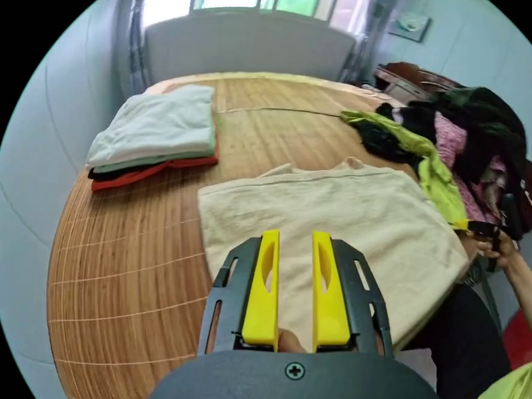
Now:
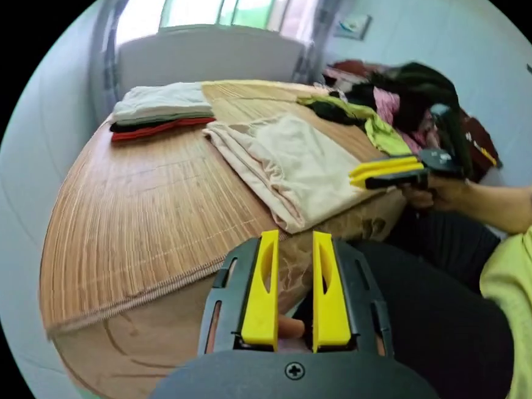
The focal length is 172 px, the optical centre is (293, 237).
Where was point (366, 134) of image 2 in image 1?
[419, 181]
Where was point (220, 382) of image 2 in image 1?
on the gripper
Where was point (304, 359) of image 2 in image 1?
on the gripper
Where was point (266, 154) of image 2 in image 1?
hidden
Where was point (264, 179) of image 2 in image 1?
hidden
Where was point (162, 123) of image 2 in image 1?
[147, 166]
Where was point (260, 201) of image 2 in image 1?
hidden
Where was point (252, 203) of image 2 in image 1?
hidden
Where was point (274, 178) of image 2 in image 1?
hidden
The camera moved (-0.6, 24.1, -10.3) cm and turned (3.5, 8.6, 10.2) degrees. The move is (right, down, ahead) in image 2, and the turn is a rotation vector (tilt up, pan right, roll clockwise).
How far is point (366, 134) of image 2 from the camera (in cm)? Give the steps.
In image 1: (419, 181)
Lens distortion: too large to triangulate
Depth: about 67.9 cm
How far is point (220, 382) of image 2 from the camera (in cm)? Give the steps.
In image 1: it moves with the camera, so can't triangulate
Depth: about 4.0 cm
